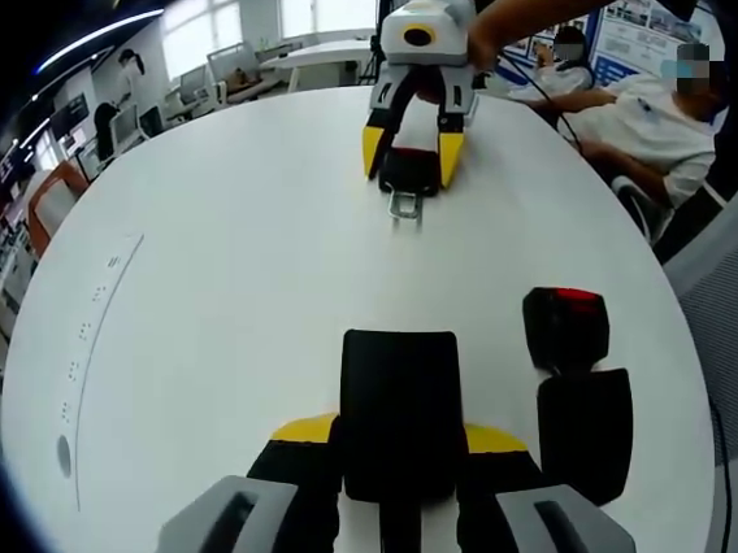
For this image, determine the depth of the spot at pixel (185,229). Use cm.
22.0 cm from the camera.

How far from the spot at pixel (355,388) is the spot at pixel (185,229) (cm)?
Estimated: 22.8 cm.

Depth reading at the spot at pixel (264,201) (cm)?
Its depth is about 23.2 cm.

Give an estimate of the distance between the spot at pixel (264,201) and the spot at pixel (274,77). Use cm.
Approximately 241.5 cm.

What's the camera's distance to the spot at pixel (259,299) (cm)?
Close to 16.6 cm.

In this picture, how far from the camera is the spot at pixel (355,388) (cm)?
I'd estimate 10.0 cm.

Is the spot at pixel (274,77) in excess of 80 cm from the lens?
yes

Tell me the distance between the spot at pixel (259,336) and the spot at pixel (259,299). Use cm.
It's about 2.7 cm.

